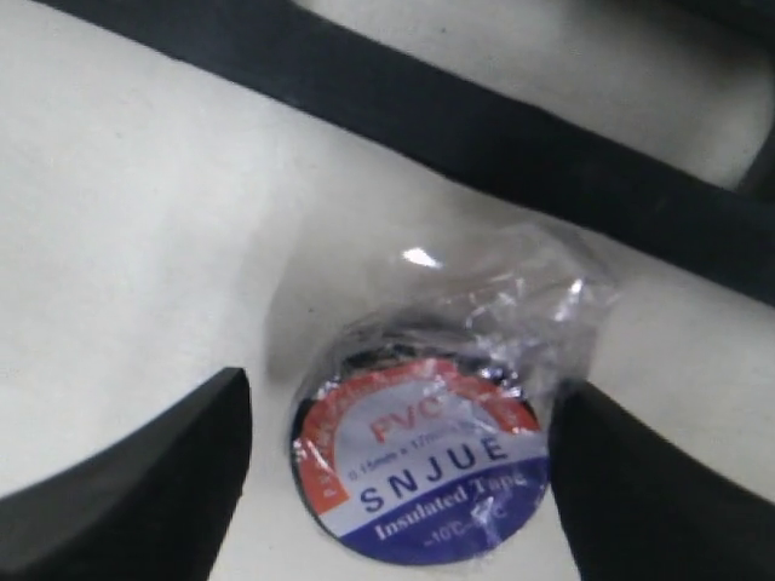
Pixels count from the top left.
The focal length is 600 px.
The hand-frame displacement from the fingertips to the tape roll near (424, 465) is 0.2 inches right, 0.3 inches down and 0.0 inches back.
